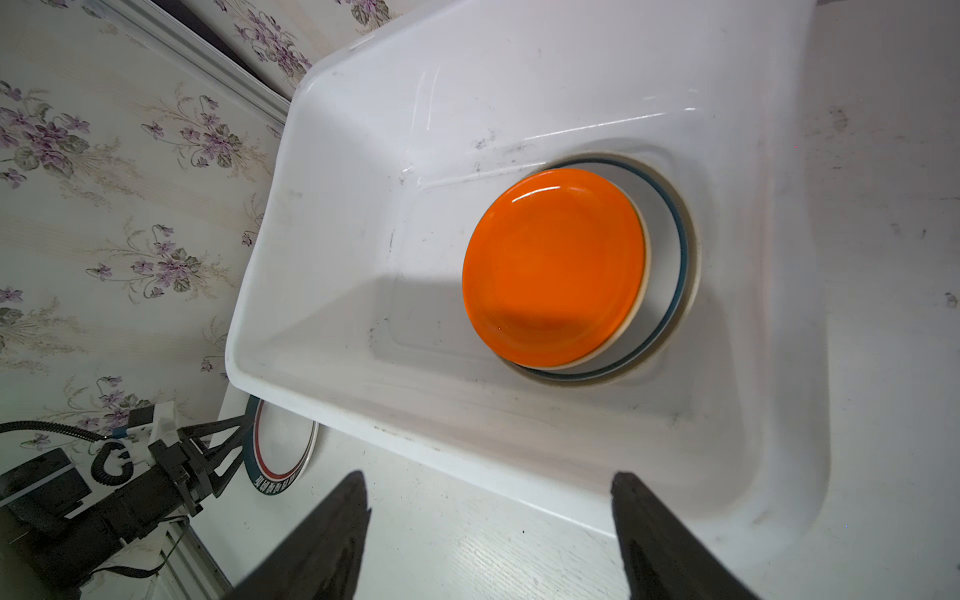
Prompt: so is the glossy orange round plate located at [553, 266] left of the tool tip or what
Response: No.

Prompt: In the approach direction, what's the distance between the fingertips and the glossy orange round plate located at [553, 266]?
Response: Roughly 0.193 m ahead of the tips.

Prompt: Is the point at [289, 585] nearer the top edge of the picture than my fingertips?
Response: No.

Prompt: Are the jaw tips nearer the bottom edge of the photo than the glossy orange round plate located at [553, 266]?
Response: Yes.

